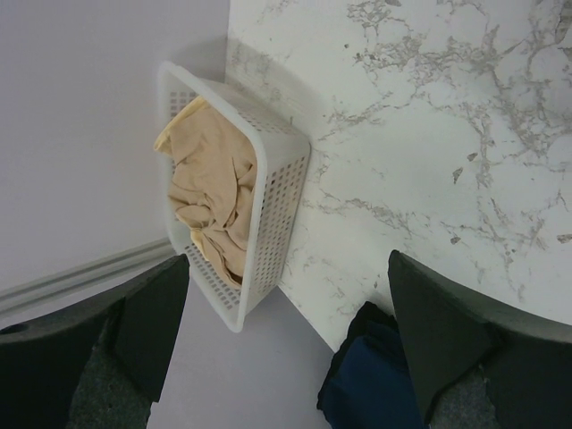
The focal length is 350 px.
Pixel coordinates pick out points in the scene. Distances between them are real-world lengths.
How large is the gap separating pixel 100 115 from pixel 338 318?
0.43m

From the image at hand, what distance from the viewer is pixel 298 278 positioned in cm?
55.5

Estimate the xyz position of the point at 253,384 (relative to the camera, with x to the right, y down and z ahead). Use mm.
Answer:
(-58, 257, 531)

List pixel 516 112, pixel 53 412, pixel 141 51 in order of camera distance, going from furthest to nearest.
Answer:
pixel 141 51 → pixel 516 112 → pixel 53 412

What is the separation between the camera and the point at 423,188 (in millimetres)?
336

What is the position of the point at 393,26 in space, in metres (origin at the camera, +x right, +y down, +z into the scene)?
(0.092, -0.170, 0.311)

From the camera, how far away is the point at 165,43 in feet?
1.54

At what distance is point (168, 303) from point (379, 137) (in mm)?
292

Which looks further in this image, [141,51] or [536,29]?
[141,51]

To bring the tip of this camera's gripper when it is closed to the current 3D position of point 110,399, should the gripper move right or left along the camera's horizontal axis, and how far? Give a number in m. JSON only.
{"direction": "left", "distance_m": 0.043}

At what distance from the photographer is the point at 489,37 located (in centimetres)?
25.6

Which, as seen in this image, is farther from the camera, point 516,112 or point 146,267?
point 146,267

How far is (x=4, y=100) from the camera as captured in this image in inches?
15.40

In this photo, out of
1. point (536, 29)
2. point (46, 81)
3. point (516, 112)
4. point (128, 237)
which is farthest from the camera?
point (128, 237)

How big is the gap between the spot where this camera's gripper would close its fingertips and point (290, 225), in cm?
35.5

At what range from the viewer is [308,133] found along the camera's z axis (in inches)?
17.31

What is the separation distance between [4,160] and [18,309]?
9.86 inches

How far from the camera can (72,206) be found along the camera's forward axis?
521mm

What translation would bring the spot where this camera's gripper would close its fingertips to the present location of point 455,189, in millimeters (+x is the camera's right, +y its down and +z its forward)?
(148, -42, 161)

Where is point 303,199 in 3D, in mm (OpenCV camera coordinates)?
(17, -22, 486)

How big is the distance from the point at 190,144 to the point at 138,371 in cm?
46.3

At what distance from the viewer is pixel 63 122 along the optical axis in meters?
0.45

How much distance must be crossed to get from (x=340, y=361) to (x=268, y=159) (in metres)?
0.29

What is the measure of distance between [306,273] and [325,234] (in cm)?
9.0

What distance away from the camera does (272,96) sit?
1.560 ft

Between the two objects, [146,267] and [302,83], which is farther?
[146,267]

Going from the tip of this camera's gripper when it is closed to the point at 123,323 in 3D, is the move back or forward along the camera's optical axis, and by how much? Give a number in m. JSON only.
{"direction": "back", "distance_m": 0.058}
